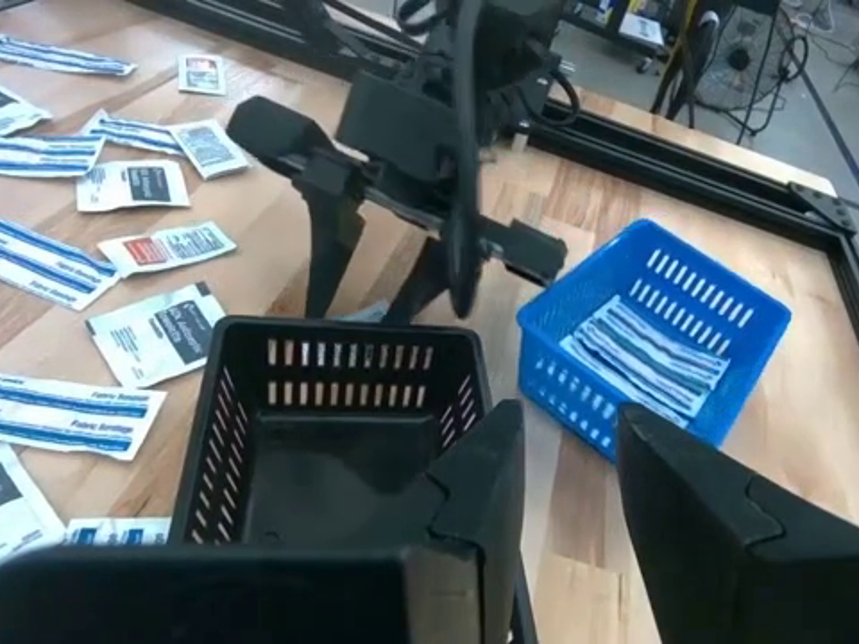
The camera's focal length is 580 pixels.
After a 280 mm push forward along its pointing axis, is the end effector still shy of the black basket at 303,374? Nope
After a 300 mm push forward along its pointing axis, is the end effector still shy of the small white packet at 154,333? Nope
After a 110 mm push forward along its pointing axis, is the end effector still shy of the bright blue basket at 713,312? Yep
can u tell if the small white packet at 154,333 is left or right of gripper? left
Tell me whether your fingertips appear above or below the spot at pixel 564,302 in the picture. Below
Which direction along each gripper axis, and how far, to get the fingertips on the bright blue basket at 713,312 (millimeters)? 118 to the right, then 72 down, then 266 forward
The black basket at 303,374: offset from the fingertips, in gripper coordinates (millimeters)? 109 to the left, then 60 down, then 144 forward
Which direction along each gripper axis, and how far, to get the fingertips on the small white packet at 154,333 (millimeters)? 192 to the left, then 50 down, then 172 forward
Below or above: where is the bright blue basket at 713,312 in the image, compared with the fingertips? Above
